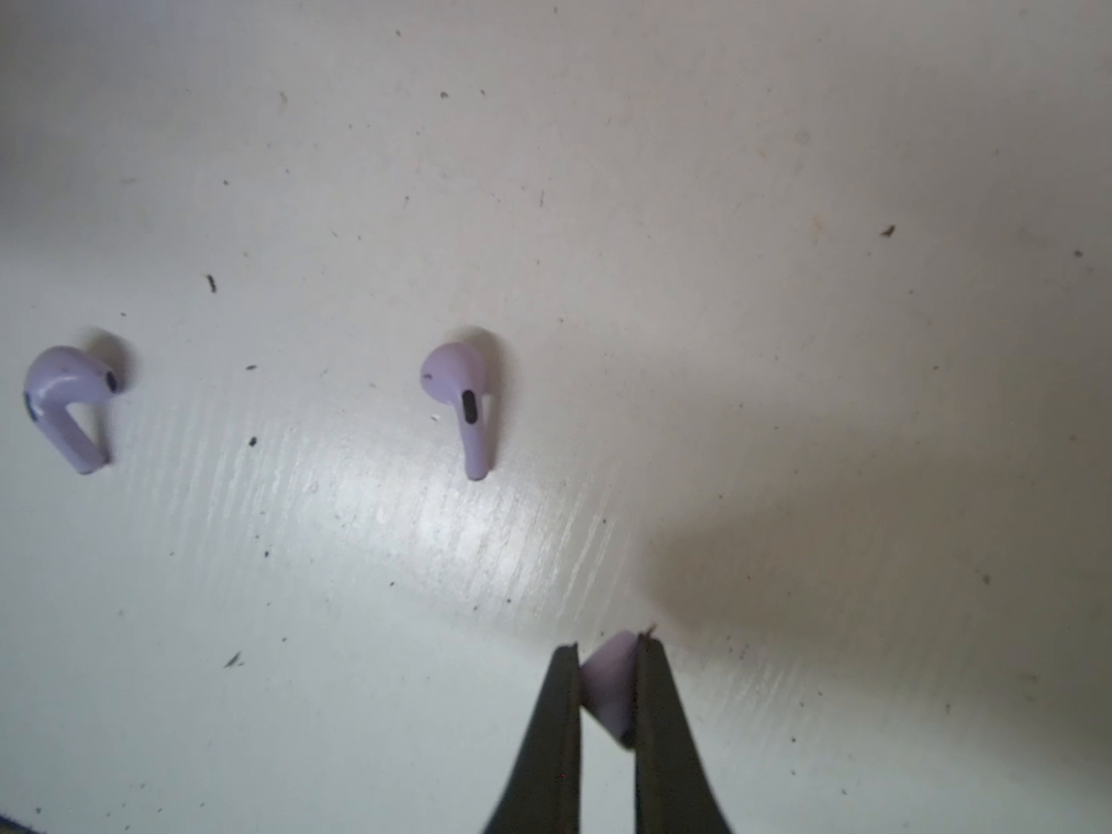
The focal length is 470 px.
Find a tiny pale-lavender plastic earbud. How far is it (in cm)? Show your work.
Pixel: (67, 374)
Edges: (60, 452), (78, 349)
Size in pixels = √((78 − 60)² + (452 − 349)²) = 105 px
Physical size ≈ 2.6 cm
Depth = focal length × physical size / size in pixels = 470 × 2.6 / 105 = 11.6 cm
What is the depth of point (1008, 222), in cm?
11.1
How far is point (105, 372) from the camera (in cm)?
12.3
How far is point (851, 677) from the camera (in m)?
0.123
